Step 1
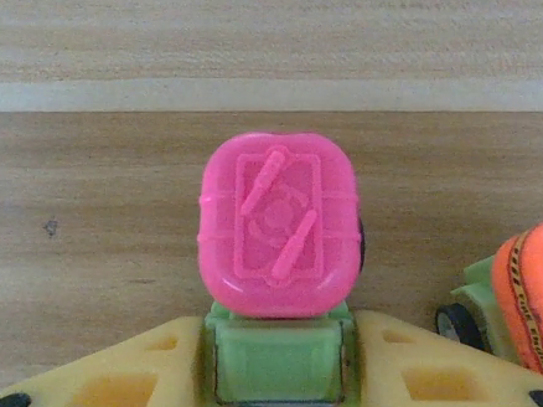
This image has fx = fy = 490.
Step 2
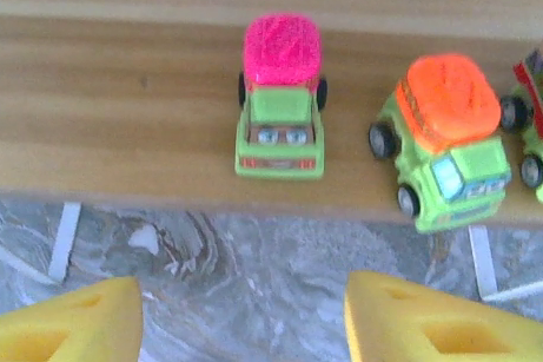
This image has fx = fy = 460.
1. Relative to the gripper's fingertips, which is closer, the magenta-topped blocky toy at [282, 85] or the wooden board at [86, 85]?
magenta-topped blocky toy
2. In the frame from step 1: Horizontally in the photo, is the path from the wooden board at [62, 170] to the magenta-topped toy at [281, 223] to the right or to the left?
right
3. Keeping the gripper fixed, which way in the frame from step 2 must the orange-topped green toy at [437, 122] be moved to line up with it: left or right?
left
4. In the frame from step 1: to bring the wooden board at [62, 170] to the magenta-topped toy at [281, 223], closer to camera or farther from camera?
closer
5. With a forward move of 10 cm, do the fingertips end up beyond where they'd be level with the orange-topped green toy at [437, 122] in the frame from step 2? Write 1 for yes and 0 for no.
1
